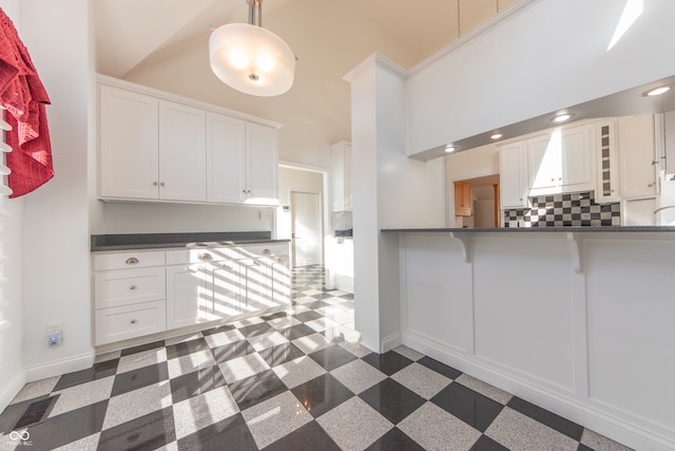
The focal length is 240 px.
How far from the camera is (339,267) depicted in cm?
395

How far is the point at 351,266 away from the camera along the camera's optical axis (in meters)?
3.74

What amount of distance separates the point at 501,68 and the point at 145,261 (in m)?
3.07

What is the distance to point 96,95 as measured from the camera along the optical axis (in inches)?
82.4

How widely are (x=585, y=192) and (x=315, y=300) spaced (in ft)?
11.6

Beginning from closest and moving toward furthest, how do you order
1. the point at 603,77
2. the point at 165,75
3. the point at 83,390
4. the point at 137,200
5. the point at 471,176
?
1. the point at 603,77
2. the point at 83,390
3. the point at 137,200
4. the point at 165,75
5. the point at 471,176

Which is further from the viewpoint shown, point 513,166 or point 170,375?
point 513,166

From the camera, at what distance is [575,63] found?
1.21 metres

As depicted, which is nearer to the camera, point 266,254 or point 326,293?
point 266,254

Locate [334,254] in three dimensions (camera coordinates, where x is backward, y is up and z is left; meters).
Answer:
(-4.03, -0.48, 0.04)

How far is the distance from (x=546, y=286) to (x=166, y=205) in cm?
348

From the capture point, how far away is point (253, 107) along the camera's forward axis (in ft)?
11.0

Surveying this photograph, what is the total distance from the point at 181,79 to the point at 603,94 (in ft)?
12.1

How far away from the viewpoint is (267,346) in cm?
204

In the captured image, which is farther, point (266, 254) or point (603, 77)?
point (266, 254)

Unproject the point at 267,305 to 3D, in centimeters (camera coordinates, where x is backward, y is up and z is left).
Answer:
(-279, -94, 82)

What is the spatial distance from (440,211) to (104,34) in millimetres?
3456

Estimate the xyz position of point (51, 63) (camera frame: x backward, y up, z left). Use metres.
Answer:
(-1.63, 1.10, 1.95)

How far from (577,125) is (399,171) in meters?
2.34

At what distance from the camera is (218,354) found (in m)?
1.93

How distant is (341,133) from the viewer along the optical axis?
4266 millimetres

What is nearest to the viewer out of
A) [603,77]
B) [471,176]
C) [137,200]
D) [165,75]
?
[603,77]

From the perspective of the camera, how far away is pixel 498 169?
3354 mm
